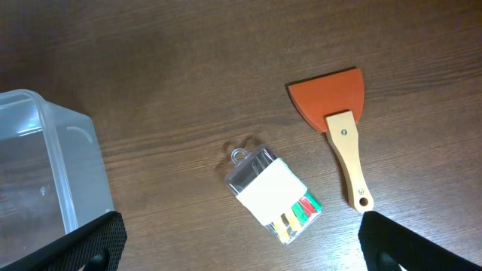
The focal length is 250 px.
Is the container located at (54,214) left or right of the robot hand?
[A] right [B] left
B
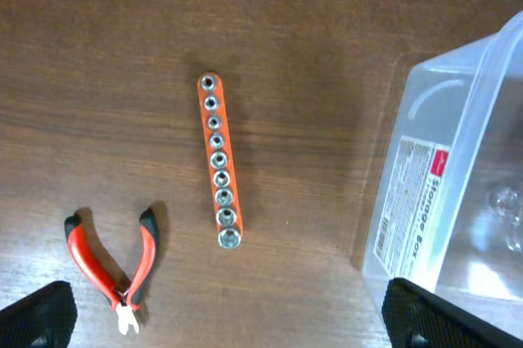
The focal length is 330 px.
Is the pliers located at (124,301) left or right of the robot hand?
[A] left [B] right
A
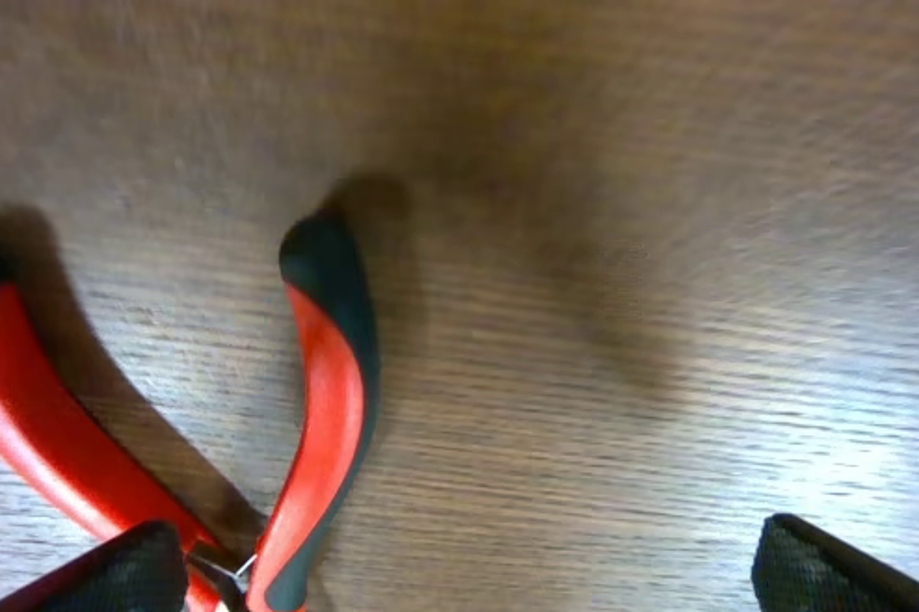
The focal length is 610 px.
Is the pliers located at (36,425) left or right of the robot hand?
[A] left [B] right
A
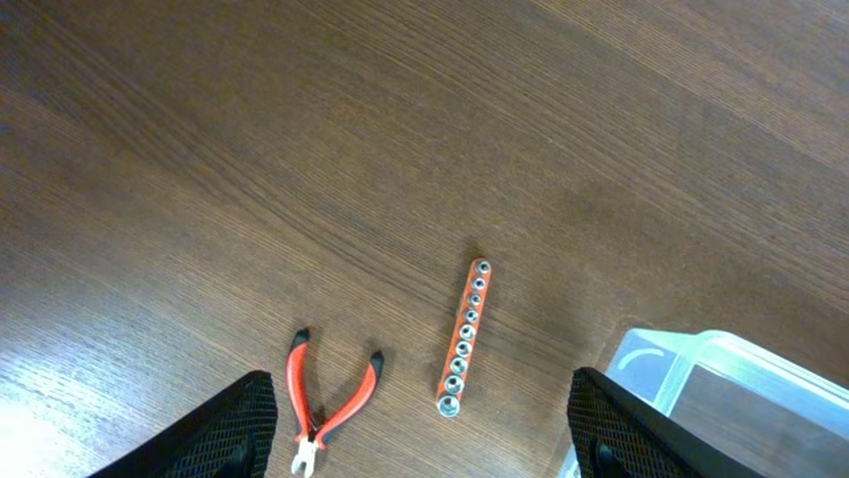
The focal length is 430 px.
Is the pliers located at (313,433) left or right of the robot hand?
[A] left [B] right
A
